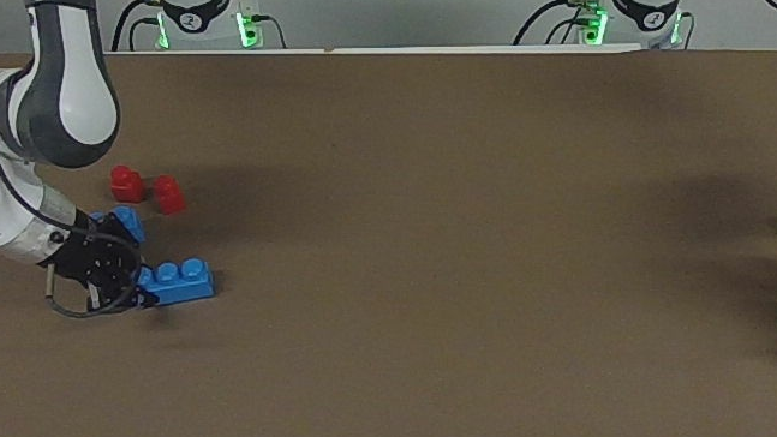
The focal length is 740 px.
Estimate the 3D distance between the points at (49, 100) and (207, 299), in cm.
36.4
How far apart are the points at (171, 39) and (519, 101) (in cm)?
65.3
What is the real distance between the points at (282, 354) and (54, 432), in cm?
27.4
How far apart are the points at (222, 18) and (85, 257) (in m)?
0.620
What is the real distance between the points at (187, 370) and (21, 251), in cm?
24.8
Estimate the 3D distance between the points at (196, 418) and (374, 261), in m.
0.298
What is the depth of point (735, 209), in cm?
106.5
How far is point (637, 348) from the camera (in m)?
0.941
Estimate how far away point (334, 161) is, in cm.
110.8
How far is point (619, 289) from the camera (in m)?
0.991
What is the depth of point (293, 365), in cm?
92.0
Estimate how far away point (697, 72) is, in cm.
122.0
